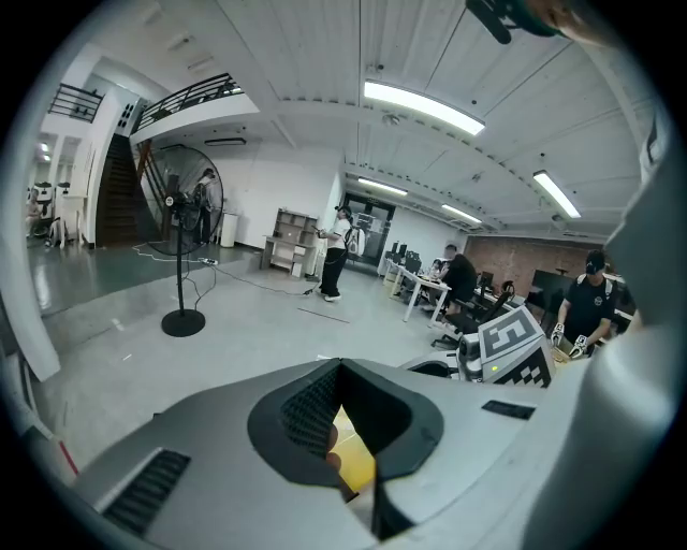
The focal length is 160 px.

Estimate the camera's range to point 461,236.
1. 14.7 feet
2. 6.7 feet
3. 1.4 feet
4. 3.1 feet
1.
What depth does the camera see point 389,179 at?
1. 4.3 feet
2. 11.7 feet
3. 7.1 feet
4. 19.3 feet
2.
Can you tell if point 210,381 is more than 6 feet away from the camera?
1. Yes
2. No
2.
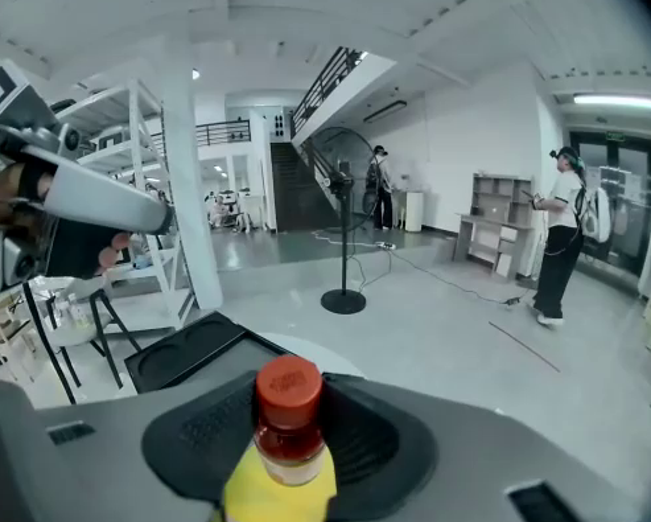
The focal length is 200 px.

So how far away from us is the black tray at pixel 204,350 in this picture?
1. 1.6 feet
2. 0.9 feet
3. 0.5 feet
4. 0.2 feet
2.
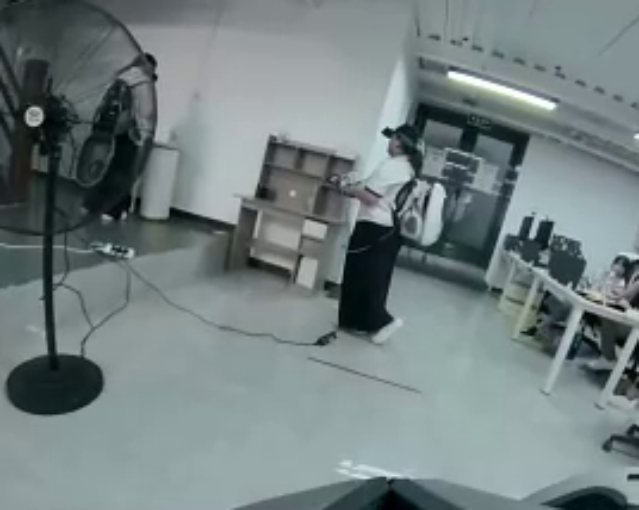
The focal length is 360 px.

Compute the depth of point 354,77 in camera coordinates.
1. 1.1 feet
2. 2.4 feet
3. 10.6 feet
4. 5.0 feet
3.
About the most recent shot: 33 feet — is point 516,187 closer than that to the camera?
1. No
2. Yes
2.
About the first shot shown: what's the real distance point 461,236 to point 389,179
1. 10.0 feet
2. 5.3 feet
1.
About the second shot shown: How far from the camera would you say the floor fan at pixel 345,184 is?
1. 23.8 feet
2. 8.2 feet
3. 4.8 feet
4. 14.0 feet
3.
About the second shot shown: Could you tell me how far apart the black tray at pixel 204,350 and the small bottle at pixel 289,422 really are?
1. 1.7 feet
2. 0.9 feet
2.
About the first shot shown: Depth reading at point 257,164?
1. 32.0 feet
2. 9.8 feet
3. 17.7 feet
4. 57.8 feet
2.
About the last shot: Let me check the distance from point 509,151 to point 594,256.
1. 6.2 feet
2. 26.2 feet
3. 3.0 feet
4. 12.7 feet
1.
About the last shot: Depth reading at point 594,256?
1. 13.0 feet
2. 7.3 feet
1.
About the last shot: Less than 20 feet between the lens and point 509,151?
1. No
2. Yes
2.
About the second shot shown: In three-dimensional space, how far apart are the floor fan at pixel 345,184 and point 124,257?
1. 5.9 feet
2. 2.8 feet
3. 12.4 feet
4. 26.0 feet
1.
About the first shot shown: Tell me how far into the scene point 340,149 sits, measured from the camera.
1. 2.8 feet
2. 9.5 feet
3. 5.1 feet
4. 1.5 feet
2.
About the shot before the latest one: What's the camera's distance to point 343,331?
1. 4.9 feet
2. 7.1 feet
1.
